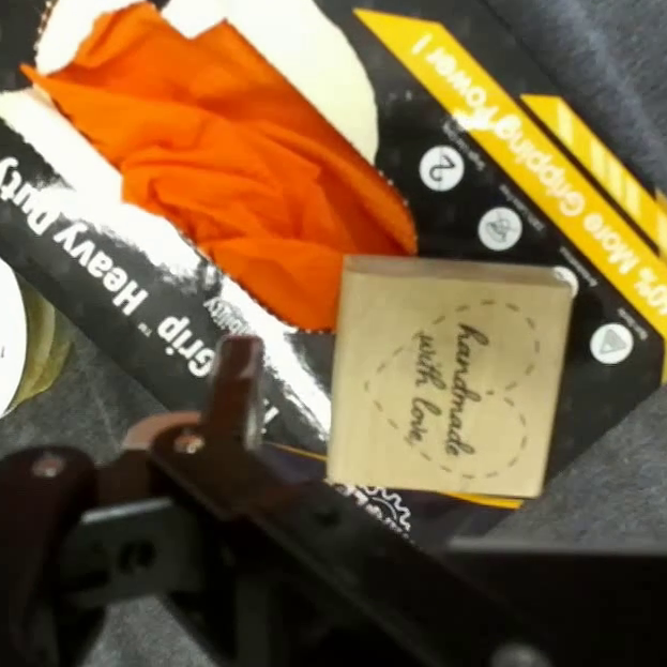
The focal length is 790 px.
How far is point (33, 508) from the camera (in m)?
0.10
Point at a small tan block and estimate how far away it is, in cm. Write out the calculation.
Location: (450, 342)
Edges: (441, 489), (458, 261)
Apparent size = sqrt((458 - 441)^2 + (489 - 261)^2) = 229 px
Real size ≈ 5.5 cm
Depth = focal length * real size / apparent size = 790 * 5.5 / 229 = 19.0 cm
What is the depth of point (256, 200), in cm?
18.7
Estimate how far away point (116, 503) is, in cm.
11.0
